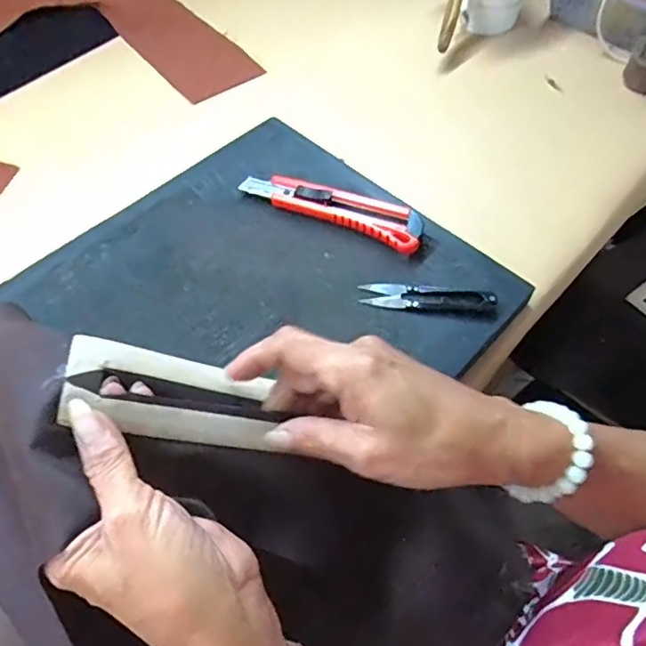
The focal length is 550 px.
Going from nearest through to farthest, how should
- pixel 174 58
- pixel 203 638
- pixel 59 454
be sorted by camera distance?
1. pixel 203 638
2. pixel 59 454
3. pixel 174 58

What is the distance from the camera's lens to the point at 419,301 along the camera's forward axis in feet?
1.359

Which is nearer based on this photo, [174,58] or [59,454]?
[59,454]

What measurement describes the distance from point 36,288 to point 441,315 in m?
0.303

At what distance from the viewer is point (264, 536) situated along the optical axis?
0.286m

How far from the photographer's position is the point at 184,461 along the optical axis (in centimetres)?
26.3

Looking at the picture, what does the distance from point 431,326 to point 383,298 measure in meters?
0.042

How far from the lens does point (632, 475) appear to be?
26.5 centimetres

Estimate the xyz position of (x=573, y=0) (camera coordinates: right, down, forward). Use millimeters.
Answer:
(289, -372, 639)

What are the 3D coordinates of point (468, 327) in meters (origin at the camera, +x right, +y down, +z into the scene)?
(0.107, 0.003, 0.409)

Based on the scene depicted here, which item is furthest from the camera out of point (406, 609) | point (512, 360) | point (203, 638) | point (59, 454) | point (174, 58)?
point (512, 360)

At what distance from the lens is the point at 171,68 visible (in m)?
0.635

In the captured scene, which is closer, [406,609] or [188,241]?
[406,609]

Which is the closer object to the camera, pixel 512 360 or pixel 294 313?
pixel 294 313

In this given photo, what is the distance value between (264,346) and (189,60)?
502 mm

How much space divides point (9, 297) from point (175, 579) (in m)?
0.292

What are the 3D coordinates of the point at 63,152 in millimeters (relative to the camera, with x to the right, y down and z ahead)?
(-248, -163, 529)

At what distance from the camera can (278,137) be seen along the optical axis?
0.514 metres

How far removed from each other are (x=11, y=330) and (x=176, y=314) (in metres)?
0.115

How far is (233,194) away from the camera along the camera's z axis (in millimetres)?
478

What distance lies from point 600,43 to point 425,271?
435mm

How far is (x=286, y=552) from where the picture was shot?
290 millimetres

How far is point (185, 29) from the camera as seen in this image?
2.155ft
